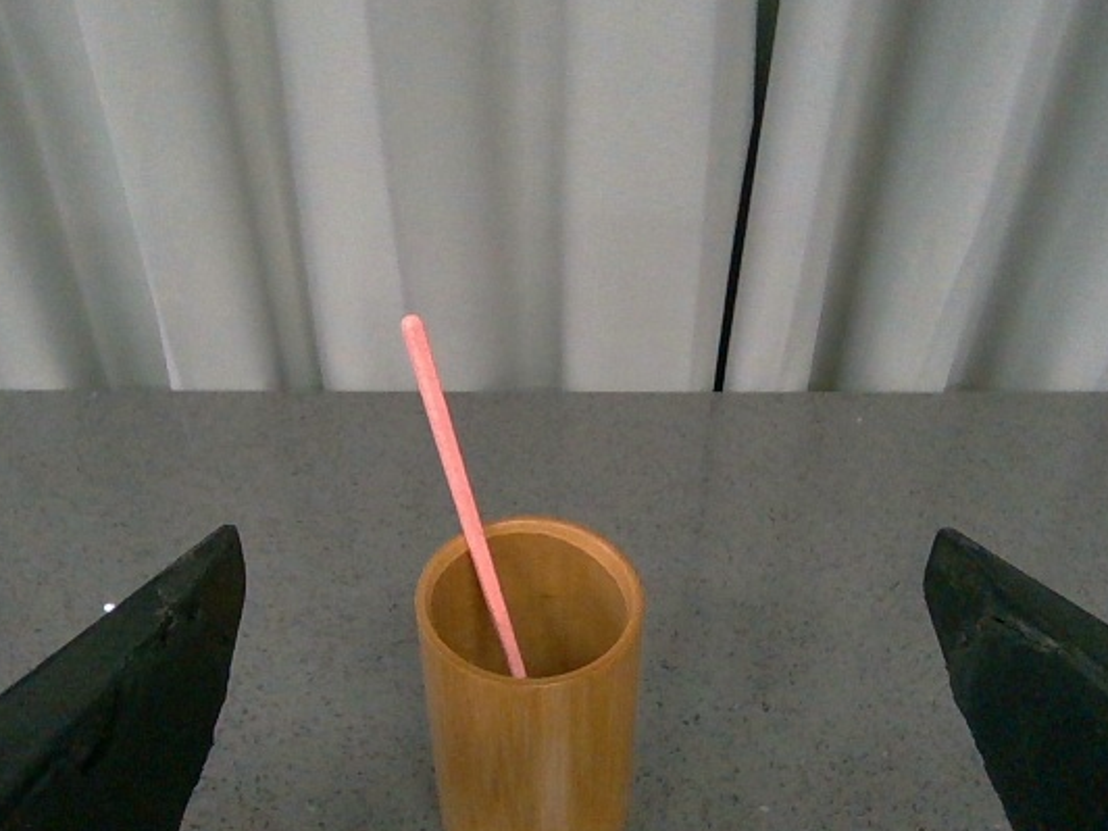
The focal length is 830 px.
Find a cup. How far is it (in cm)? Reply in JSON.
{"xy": [534, 750], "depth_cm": 27.8}
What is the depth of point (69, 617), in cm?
46.7
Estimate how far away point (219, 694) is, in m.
0.092
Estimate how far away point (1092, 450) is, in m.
0.582
